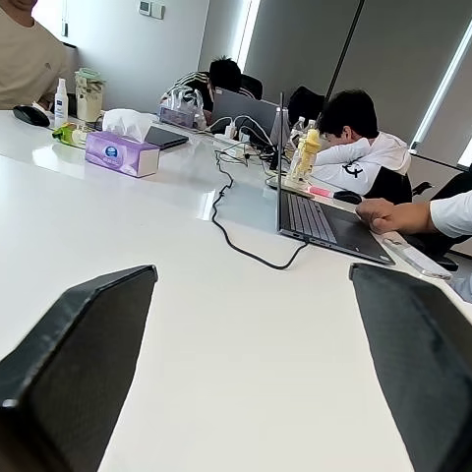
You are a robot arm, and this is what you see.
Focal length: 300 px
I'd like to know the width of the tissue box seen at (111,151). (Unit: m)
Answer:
0.074
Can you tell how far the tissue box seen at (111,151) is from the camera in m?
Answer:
0.647
